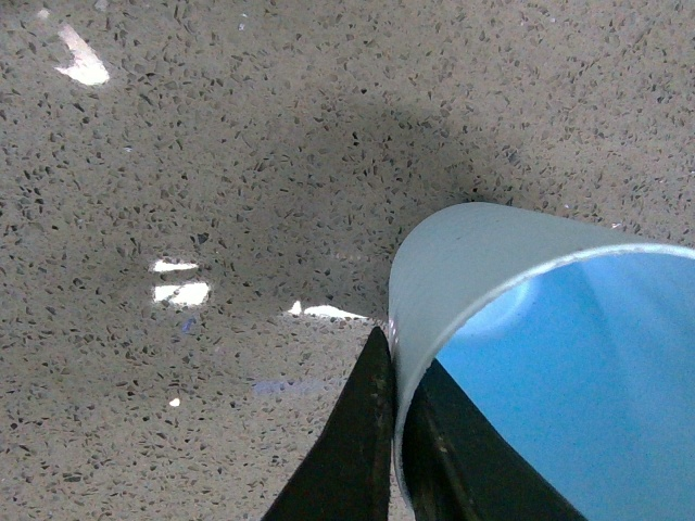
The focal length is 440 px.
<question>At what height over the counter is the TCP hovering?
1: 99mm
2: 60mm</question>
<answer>2</answer>
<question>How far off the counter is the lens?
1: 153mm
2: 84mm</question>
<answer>1</answer>
